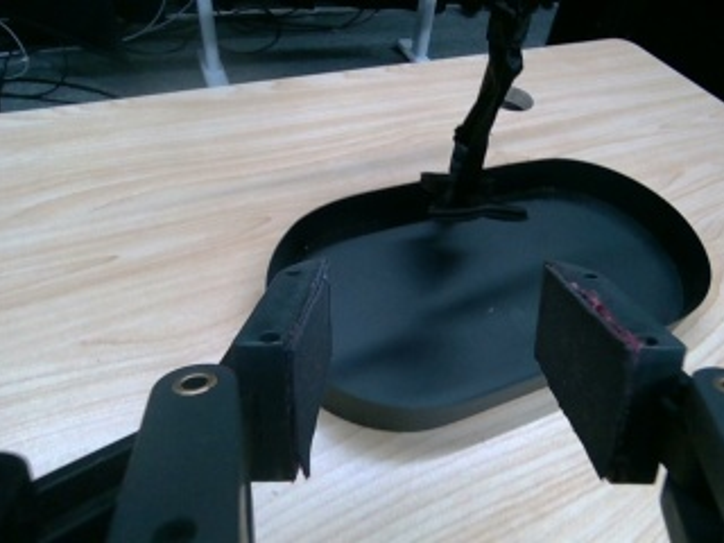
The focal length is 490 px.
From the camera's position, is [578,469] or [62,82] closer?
[578,469]

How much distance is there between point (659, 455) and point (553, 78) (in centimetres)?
53.1

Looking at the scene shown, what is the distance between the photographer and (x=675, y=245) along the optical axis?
0.35 m

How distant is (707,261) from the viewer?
0.31m

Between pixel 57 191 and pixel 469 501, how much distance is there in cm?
32.4

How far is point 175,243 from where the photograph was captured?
1.053 feet

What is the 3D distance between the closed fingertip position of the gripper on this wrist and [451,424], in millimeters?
166

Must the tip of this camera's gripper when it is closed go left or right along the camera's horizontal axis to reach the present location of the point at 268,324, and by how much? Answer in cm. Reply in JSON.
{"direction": "left", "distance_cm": 3.1}

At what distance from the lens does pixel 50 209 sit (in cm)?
32.8

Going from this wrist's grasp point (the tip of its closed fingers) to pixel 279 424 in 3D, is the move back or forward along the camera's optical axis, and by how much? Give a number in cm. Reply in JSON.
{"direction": "back", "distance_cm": 3.7}

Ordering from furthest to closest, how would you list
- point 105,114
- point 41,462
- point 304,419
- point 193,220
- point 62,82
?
point 62,82 → point 105,114 → point 193,220 → point 41,462 → point 304,419

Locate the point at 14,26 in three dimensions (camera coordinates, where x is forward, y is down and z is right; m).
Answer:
(1.484, -0.724, -1.021)

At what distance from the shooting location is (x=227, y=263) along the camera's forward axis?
314 millimetres

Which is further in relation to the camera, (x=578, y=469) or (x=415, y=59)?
(x=415, y=59)

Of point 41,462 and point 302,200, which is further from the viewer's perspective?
point 302,200

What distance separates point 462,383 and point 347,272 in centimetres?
9.9

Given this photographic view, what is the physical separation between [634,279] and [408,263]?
162mm

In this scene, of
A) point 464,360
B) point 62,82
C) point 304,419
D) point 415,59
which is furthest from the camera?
point 415,59

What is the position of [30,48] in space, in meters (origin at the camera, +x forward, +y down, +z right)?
(1.527, -0.677, -1.004)

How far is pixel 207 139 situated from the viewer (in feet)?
1.28

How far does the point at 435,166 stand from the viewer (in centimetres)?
39.9

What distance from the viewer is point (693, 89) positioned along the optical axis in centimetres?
53.3

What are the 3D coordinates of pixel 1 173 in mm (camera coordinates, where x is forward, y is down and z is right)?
(346, -68, -247)

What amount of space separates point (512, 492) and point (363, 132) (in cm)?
30.0

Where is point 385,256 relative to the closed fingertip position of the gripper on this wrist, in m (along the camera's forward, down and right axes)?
(0.214, -0.016, 0.000)

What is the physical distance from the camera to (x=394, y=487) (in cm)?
23.5

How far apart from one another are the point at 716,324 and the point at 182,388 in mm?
362
